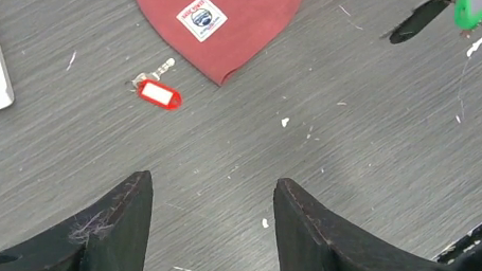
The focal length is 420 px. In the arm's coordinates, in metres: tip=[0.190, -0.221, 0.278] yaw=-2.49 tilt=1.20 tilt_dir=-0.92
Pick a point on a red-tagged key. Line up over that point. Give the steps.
Red-tagged key: pixel (152, 91)
Going straight down, the gripper lands at: (212, 238)
Error right in the picture ≈ -0.066 m
Error up in the picture ≈ 0.150 m
Picture right, in the arm's axes = (cos(yaw), sin(yaw)) = (cos(-2.49), sin(-2.49)) = (-0.795, -0.606)
Picture up, in the arm's axes = (-sin(yaw), cos(yaw)) = (0.606, -0.795)
Move = error right * picture right + error up * picture up = -0.066 * (-0.795, -0.606) + 0.150 * (0.606, -0.795) = (0.143, -0.079) m
New position = tip + move = (0.190, -0.221) + (0.143, -0.079) = (0.333, -0.300) m
Distance to move = sqrt(0.143^2 + (-0.079)^2) = 0.163 m
Lined up to begin with (within 0.02 m)? 0.163 >= 0.02, so no
